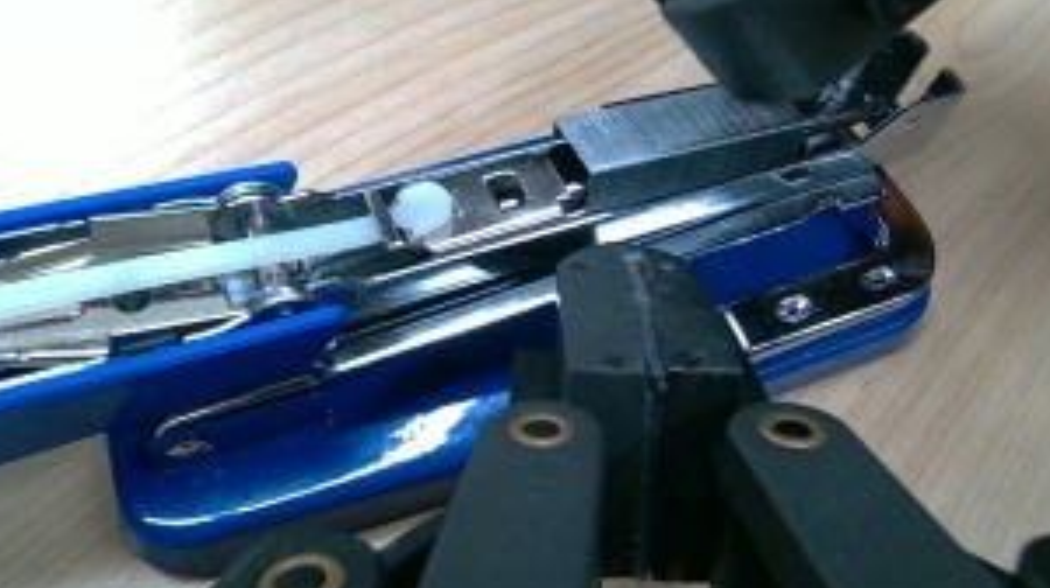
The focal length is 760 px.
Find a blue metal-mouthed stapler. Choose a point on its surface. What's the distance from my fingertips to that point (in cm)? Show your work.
Where the fingertips would meet: pixel (610, 314), depth: about 11.2 cm
Blue metal-mouthed stapler: pixel (260, 327), depth: about 8.4 cm
Forward = object depth - fingertip depth = 8.4 - 11.2 = -2.8 cm
Right of the fingertips: about -4.1 cm
Down from the fingertips: about 0.1 cm
Total distance = sqrt(forward^2 + right^2 + down^2) = sqrt((-2.8)^2 + (-4.1)^2 + 0.1^2) = 5.0 cm
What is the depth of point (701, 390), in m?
0.063
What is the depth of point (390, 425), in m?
0.102
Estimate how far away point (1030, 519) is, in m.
0.122
